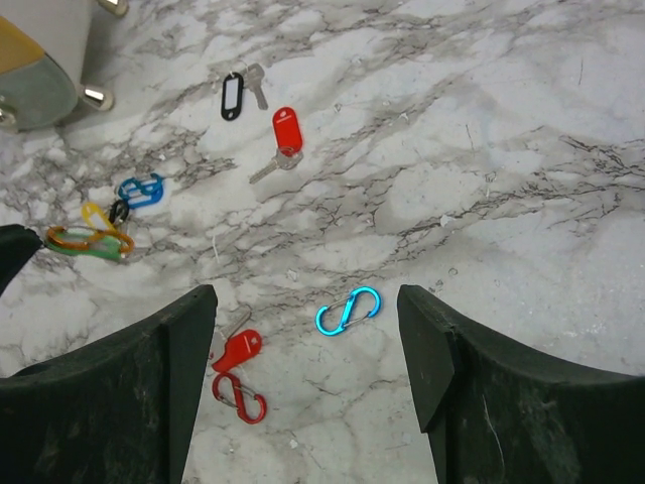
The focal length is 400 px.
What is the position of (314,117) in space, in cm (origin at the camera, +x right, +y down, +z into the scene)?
(-0.8, -10.8, 33.9)

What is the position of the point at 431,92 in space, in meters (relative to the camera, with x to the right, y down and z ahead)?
(0.083, -0.117, 0.306)

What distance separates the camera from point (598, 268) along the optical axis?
0.793 feet

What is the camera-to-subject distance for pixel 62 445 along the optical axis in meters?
0.061

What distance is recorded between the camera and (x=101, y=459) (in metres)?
0.072

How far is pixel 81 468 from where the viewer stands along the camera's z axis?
0.222 ft

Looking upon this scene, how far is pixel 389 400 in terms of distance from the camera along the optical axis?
268mm

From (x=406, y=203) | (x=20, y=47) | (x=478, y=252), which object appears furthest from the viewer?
(x=20, y=47)

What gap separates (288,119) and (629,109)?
24.8cm

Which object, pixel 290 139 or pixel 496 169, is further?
pixel 290 139

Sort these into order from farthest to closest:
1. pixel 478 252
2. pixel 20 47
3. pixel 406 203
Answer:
1. pixel 20 47
2. pixel 406 203
3. pixel 478 252

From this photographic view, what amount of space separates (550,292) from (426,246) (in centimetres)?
8.3

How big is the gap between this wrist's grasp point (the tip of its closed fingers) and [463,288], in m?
0.156

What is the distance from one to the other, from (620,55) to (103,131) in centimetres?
47.4

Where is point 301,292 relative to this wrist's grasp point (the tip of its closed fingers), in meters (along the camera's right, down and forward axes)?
(-0.011, 0.020, 0.159)

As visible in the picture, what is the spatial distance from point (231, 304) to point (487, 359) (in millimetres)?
275

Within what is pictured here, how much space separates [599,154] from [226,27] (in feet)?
1.161

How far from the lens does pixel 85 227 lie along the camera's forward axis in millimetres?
411

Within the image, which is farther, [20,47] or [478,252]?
[20,47]

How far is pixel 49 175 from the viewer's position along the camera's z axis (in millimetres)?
451

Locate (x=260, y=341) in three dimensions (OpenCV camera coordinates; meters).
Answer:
(-0.050, 0.076, 0.310)

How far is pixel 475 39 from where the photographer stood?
0.303 metres

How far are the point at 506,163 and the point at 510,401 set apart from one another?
246mm

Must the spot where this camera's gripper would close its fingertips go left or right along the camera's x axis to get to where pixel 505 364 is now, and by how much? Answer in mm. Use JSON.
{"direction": "right", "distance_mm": 41}

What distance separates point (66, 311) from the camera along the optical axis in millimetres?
395

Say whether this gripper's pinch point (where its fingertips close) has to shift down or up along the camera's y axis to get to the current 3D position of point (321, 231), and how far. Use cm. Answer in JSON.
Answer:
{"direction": "up", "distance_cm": 2.8}
